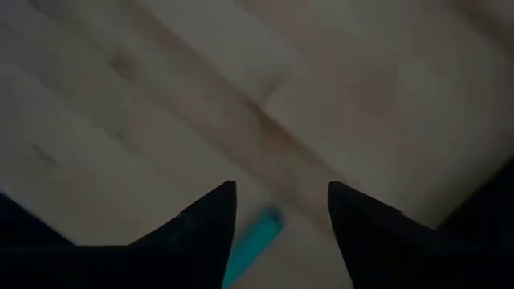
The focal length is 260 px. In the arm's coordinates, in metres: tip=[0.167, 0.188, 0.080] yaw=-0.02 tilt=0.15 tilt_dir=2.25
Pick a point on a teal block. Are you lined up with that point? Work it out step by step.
Teal block: pixel (252, 244)
Going straight down, the gripper lands at: (285, 138)
Error right in the image ≈ -0.026 m
Error up in the image ≈ -0.091 m
Image right, in the arm's axes = (cos(yaw), sin(yaw)) = (cos(-0.02), sin(-0.02)) = (1.000, -0.020)
Image up, in the arm's axes = (-sin(yaw), cos(yaw)) = (0.020, 1.000)
Move = error right × image right + error up × image up = -0.026 × (1.000, -0.020) + (-0.091) × (0.020, 1.000) = (-0.028, -0.090) m
Goal = tip + move = (0.167, 0.188) + (-0.028, -0.090) = (0.139, 0.098) m
Distance to move = √((-0.028)² + (-0.090)²) = 0.094 m
Lined up (within 0.02 m)? 0.094 ≥ 0.02, so no
